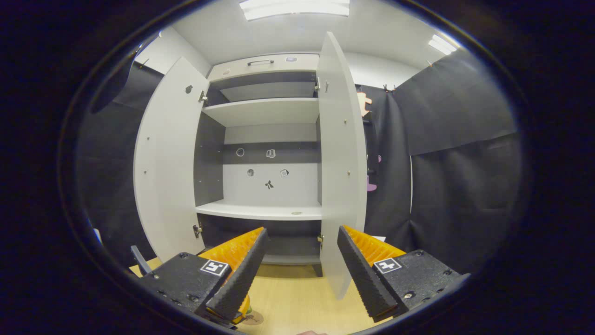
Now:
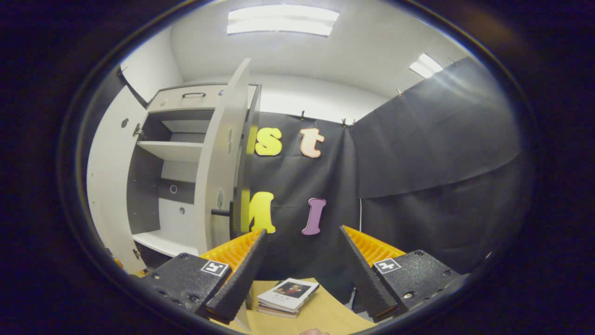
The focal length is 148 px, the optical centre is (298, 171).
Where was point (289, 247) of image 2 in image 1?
hidden
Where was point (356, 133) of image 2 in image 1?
[398, 97]
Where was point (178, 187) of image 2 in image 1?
[245, 150]
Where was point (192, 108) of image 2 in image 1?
[262, 72]
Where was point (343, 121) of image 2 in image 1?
[384, 86]
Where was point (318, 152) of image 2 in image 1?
[368, 113]
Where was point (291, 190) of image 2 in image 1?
hidden
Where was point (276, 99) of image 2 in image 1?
hidden
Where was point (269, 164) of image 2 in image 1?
hidden
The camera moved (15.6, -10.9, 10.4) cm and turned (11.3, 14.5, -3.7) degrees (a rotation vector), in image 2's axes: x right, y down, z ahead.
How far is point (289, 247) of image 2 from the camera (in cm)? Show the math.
Match in image 1: hidden, so can't triangulate
Depth by eye ≈ 85.8 cm
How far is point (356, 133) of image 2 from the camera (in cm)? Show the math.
Match in image 1: (398, 97)
Lens distortion: too large to triangulate
Depth by eye ≈ 107.8 cm
